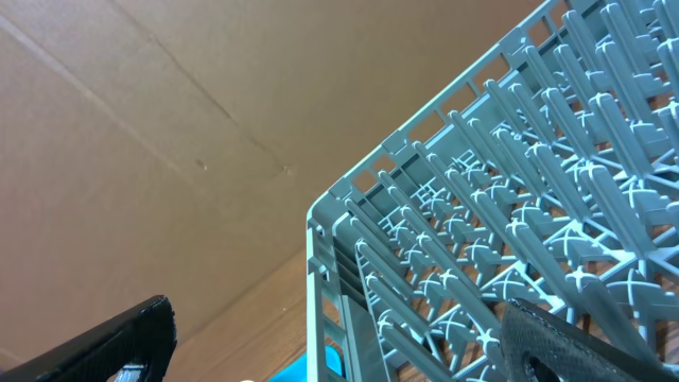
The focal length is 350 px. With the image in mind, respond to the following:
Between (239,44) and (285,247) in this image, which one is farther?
(285,247)

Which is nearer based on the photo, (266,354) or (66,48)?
(266,354)

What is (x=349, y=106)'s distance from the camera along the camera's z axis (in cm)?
58.4

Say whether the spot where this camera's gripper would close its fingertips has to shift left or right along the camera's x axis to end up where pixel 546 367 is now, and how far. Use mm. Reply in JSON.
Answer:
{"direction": "right", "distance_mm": 48}

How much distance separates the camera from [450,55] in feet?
1.829

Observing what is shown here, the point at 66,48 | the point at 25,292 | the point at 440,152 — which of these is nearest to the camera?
the point at 440,152

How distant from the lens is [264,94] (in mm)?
573

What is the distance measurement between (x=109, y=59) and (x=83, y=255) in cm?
39.2

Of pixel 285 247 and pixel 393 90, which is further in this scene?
pixel 285 247

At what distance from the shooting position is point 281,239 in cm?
67.6

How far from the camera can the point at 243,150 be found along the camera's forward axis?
60.8 centimetres

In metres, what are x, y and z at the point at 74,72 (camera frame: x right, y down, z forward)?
(-0.425, -0.189, 0.552)

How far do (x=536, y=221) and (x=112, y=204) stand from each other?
68.5 centimetres

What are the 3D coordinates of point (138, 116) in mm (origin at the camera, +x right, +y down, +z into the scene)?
(-336, -124, 581)

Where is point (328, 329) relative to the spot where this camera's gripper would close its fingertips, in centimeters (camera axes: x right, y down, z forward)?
(-0.6, 7.8, 18.0)

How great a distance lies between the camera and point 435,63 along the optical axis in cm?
56.2

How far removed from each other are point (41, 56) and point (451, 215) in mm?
664

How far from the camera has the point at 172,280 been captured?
0.707 metres

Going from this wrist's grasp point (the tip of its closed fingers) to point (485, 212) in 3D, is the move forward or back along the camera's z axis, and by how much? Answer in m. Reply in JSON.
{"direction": "forward", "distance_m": 0.165}

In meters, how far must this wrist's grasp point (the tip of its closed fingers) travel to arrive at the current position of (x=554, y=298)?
0.214

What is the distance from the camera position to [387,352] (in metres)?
0.311

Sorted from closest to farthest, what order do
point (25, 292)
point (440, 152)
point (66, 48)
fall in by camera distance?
point (440, 152)
point (66, 48)
point (25, 292)

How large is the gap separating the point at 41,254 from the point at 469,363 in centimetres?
80.4

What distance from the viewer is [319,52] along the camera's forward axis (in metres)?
0.551

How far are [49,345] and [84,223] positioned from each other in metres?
0.348

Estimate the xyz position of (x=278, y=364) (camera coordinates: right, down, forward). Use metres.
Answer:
(-0.076, 0.231, 0.451)

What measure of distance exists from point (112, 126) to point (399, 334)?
1.931ft
